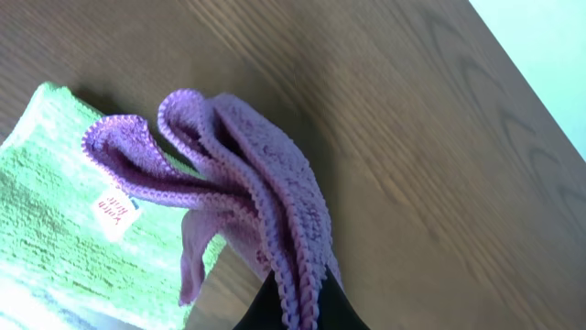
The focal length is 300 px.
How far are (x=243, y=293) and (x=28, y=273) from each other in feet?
0.50

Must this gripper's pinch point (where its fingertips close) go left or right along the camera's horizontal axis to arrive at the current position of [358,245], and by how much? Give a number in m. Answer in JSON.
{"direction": "right", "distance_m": 0.070}

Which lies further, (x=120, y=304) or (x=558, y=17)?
(x=558, y=17)

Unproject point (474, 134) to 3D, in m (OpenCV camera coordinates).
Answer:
(0.262, -0.046, 0.431)

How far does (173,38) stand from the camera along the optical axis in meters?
0.26

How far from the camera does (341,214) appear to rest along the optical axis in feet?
1.05

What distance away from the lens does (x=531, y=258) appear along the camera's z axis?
1.522ft

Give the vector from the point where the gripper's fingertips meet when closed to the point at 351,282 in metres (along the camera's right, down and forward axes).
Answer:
(0.060, 0.091, 0.221)

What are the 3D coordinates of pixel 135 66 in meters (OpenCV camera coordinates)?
(-0.134, -0.083, 0.247)

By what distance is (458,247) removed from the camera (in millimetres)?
393

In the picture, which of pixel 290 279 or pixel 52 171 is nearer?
pixel 290 279

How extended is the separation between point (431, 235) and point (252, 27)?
12.67 inches

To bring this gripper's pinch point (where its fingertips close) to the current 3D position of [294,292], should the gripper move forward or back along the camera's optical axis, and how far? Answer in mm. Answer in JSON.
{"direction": "back", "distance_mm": 26}

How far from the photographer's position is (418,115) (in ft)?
1.26

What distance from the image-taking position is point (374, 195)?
341 mm

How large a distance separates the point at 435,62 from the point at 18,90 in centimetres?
44.8

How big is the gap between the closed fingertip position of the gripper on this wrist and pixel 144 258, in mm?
150

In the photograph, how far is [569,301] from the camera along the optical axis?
49.7cm

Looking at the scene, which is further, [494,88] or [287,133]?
[494,88]

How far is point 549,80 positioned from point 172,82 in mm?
590

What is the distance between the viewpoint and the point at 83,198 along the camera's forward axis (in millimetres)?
189

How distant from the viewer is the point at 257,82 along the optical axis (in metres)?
0.29

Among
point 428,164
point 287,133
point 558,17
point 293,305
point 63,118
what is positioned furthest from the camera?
point 558,17

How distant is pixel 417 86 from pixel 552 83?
296mm

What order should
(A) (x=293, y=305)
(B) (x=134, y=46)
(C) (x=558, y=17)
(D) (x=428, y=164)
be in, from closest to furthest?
(A) (x=293, y=305) < (B) (x=134, y=46) < (D) (x=428, y=164) < (C) (x=558, y=17)

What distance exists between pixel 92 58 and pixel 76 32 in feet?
0.07

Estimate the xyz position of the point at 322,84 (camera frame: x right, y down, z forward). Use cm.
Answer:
(3.0, -8.9, 32.5)
